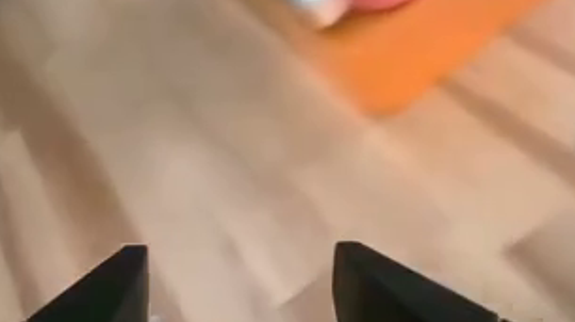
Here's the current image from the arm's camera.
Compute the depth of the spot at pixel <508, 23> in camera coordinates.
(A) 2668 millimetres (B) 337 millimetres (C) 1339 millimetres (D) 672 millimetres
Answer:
(B) 337 millimetres
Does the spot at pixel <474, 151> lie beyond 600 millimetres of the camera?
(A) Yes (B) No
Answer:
(B) No
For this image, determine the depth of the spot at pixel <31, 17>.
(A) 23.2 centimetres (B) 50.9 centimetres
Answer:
(B) 50.9 centimetres
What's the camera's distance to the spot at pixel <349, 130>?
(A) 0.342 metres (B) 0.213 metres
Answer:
(A) 0.342 metres
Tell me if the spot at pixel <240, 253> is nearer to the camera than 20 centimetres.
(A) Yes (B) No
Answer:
(B) No
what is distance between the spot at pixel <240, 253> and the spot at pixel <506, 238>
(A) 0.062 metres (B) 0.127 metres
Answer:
(B) 0.127 metres
